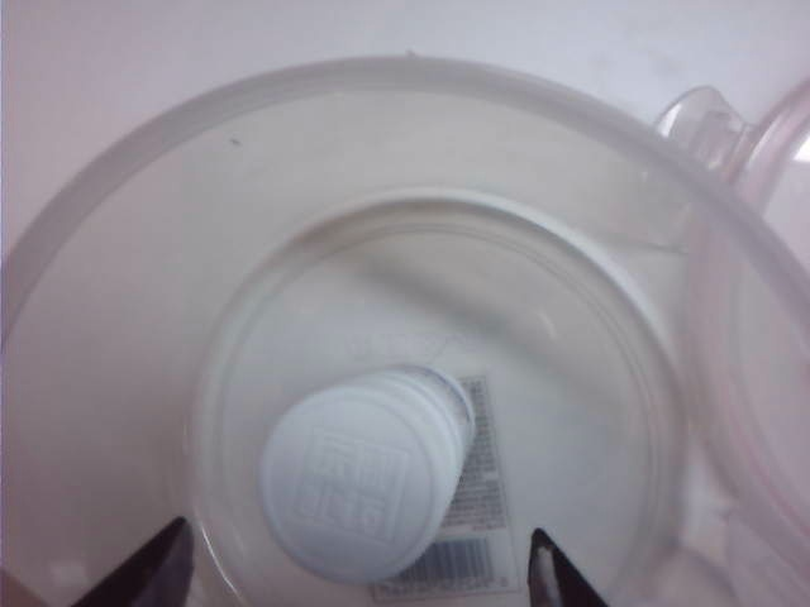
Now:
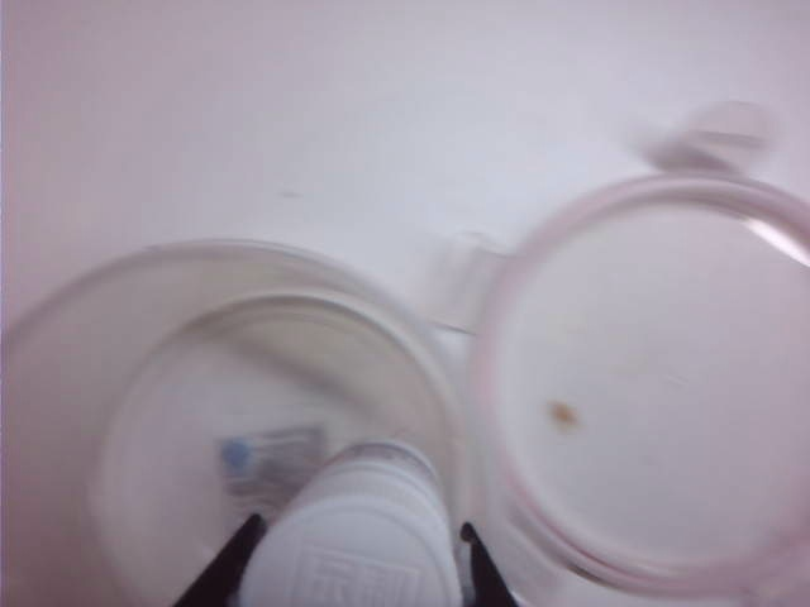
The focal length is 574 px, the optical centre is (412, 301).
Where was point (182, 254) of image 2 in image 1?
[292, 146]
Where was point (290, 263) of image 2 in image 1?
[434, 154]
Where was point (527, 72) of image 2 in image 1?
out of view
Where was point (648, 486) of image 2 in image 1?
out of view
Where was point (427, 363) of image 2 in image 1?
[629, 292]
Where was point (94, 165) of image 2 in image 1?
[180, 31]
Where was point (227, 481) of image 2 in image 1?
hidden
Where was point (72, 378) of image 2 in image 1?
[160, 306]
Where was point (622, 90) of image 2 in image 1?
out of view
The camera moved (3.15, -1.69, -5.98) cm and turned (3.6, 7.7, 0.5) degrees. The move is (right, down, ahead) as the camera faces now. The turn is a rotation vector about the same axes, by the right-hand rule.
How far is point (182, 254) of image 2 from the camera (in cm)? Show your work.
Same point in image 1: (292, 146)
Lens distortion: small
Without the rotation = (292, 146) rotated by (-3.6, -7.7, -0.5) degrees = (210, 180)
Disparity in y = 180 - 254 = -74 px
Pixels from centre = 180 - 301 = -121 px
Depth = (focal length · move down - pixels from centre · move ahead) / disparity = (574 · (-1.69) - (-121) · (-5.98)) / (-74) = (-970.06 - 723.58) / (-74) = -1693.64 / (-74) = 22.9 cm
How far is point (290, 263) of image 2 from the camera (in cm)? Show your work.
Same point in image 1: (434, 154)
Lens distortion: small
Without the rotation = (434, 154) rotated by (-3.6, -7.7, -0.5) degrees = (356, 192)
Disparity in y = 192 - 263 = -71 px
Pixels from centre = 192 - 301 = -109 px
Depth = (focal length · move down - pixels from centre · move ahead) / disparity = (574 · (-1.69) - (-109) · (-5.98)) / (-71) = (-970.06 - 651.82) / (-71) = -1621.88 / (-71) = 22.8 cm
